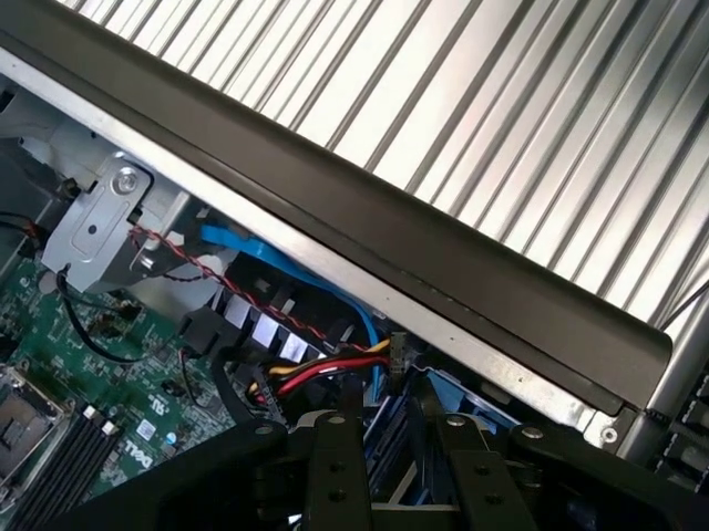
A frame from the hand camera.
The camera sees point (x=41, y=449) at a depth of 34.5 centimeters.
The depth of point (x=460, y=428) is 10.6 centimeters.
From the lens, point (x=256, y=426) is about 10.3 centimeters away.
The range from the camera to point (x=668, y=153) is 33.1 centimeters.
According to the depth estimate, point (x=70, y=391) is 35.4 centimeters from the camera.
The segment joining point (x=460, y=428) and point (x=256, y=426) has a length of 4.9 centimeters.
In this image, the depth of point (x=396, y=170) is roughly 36.3 centimeters.
